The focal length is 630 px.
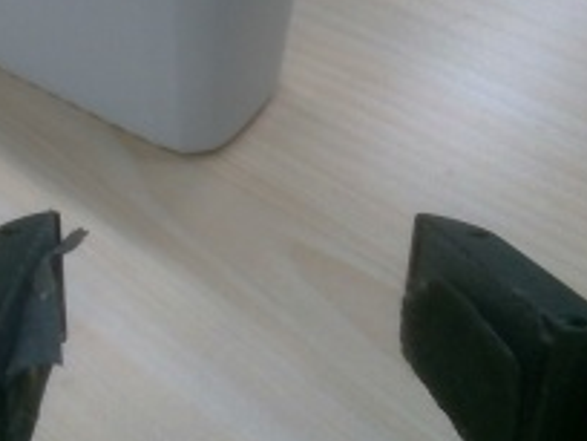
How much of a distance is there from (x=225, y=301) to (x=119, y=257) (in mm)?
39

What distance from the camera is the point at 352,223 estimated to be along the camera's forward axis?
230 millimetres

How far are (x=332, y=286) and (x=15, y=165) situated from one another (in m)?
0.124

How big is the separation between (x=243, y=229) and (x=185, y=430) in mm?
73

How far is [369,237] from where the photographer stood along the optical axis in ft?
0.745

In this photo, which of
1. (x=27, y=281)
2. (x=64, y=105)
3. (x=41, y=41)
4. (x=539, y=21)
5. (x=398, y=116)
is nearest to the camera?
(x=27, y=281)

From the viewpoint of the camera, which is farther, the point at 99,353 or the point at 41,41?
the point at 41,41

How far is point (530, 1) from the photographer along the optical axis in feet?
1.079

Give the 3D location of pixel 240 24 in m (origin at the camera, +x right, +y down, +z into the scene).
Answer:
(-0.017, -0.062, 0.197)

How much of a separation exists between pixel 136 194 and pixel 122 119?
3.1cm

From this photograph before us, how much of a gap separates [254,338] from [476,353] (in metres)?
0.121

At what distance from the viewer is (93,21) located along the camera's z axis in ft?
0.653

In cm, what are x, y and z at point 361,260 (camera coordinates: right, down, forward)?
(2.2, 1.4, 22.1)

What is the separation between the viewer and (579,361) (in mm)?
74

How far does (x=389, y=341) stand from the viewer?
0.672 feet

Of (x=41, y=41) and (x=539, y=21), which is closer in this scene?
(x=41, y=41)

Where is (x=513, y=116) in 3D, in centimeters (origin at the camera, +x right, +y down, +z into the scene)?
(8.8, -4.2, 27.5)

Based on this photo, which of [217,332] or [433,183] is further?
[433,183]

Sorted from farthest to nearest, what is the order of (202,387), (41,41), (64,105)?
1. (64,105)
2. (41,41)
3. (202,387)

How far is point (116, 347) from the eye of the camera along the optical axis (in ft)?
0.615

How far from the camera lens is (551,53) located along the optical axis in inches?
12.00

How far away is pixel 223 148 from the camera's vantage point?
0.794 feet

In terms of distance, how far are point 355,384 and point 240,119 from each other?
10.2 cm
